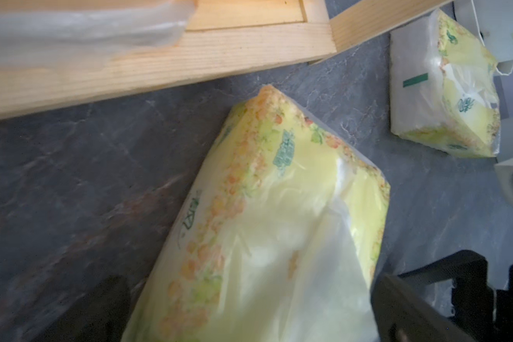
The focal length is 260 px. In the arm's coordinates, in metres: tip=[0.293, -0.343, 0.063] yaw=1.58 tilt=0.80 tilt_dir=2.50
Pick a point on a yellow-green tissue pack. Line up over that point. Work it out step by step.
Yellow-green tissue pack: at (285, 189)
Going straight down, the gripper lands at: (245, 288)
Gap right in the picture ≈ 0.016 m
Gap up in the picture ≈ 0.033 m
Picture right, in the arm's axes = (cos(yaw), sin(yaw)) = (cos(1.58), sin(1.58)) = (-0.009, 1.000)
Picture up, in the arm's axes = (-sin(yaw), cos(yaw)) = (-1.000, -0.009)
Move = gap right × picture right + gap up × picture up = 0.016 × (-0.009, 1.000) + 0.033 × (-1.000, -0.009) = (-0.033, 0.016) m
Target = tip + move = (0.293, -0.343) + (-0.033, 0.016) = (0.260, -0.327) m
Length of the move = √((-0.033)² + 0.016²) = 0.037 m
Lined up before moving (within 0.02 m)? 0.037 ≥ 0.02, so no
